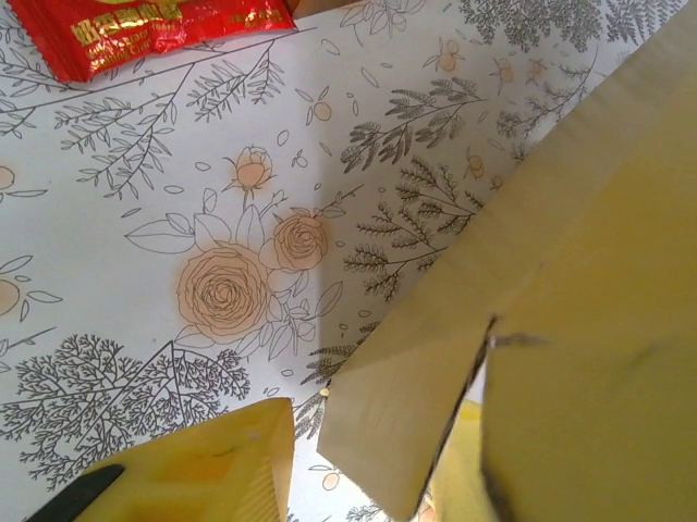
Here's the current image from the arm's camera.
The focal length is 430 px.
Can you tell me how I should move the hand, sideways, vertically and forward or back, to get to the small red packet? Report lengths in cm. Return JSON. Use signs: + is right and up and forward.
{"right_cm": -9.8, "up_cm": 7.8, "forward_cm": 10.1}
